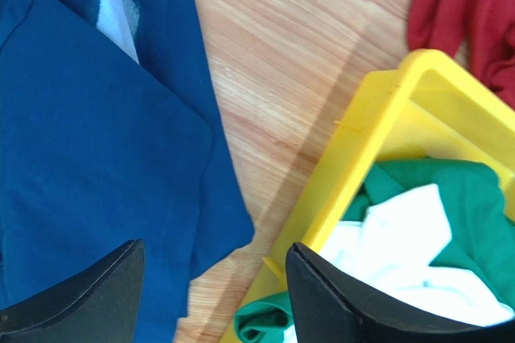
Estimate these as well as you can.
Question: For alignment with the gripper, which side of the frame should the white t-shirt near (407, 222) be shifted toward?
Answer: left

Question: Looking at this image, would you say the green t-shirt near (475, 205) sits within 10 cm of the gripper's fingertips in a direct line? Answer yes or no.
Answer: no

